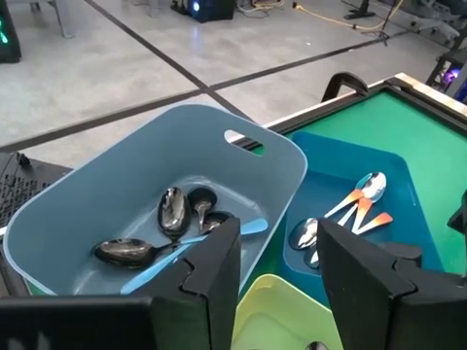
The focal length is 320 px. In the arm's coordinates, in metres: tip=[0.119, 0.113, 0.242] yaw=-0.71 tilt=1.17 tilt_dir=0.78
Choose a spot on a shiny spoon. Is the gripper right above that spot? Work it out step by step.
Shiny spoon: pixel (302, 237)
Going straight down, the gripper lands: below the image
Gap right in the image ≈ 0.105 m
Gap up in the image ≈ 0.189 m
Image right, in the arm's axes = (cos(yaw), sin(yaw)) = (cos(-0.71), sin(-0.71)) = (0.758, -0.652)
Image up, in the arm's axes = (-sin(yaw), cos(yaw)) = (0.652, 0.758)
Move = gap right × image right + gap up × image up = 0.105 × (0.758, -0.652) + 0.189 × (0.652, 0.758) = (0.203, 0.075) m
Target = tip + move = (0.119, 0.113) + (0.203, 0.075) = (0.322, 0.188) m
Distance to move = √(0.203² + 0.075²) = 0.216 m
Lined up (within 0.02 m)? 0.216 ≥ 0.02, so no
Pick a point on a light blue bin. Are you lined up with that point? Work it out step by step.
Light blue bin: pixel (94, 208)
Going straight down, the gripper lands: below the image
Gap right in the image ≈ -0.139 m
Gap up in the image ≈ 0.145 m
Image right, in the arm's axes = (cos(yaw), sin(yaw)) = (cos(-0.71), sin(-0.71)) = (0.758, -0.652)
Image up, in the arm's axes = (-sin(yaw), cos(yaw)) = (0.652, 0.758)
Move = gap right × image right + gap up × image up = -0.139 × (0.758, -0.652) + 0.145 × (0.652, 0.758) = (-0.011, 0.201) m
Target = tip + move = (0.119, 0.113) + (-0.011, 0.201) = (0.108, 0.314) m
Distance to move = √((-0.011)² + 0.201²) = 0.201 m
Lined up (within 0.02 m)? 0.201 ≥ 0.02, so no
